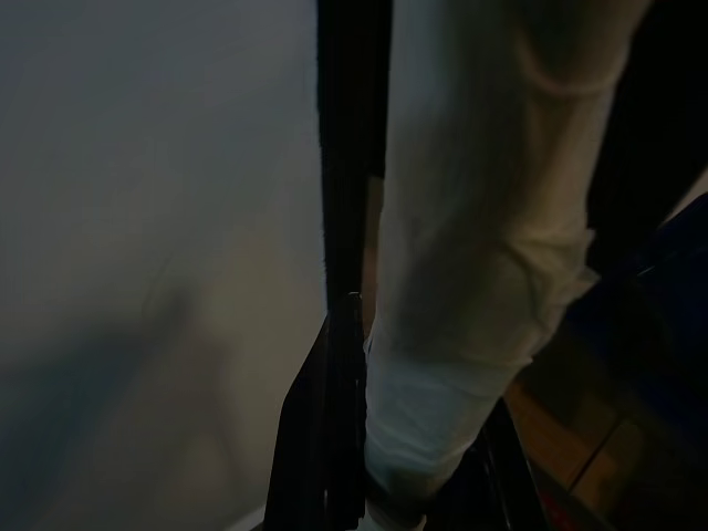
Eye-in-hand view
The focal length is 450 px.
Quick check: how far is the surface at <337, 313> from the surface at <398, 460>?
About 29 mm
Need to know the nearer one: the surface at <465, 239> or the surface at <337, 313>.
The surface at <465, 239>
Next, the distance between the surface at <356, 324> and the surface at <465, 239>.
About 32 mm
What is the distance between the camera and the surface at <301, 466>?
About 65 mm
